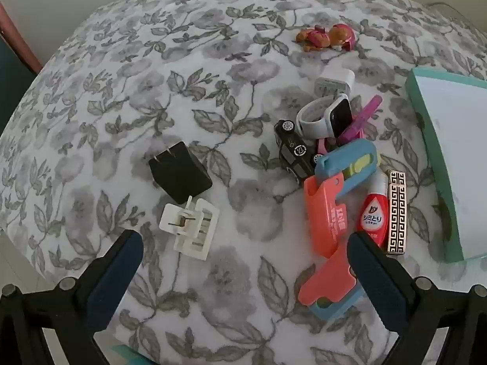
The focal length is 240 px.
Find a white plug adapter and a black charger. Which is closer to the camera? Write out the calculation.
White plug adapter: pixel (189, 221), depth ≈ 18.5 cm
Black charger: pixel (180, 174), depth ≈ 20.7 cm
Compare the depths: 18.5 < 20.7
Closer: white plug adapter
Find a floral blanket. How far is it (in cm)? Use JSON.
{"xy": [205, 113], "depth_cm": 28.5}
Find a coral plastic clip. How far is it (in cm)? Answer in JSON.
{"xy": [319, 219], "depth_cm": 17.6}
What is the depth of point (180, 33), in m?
0.38
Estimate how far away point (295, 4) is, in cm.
37.0
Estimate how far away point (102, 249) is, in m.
0.23
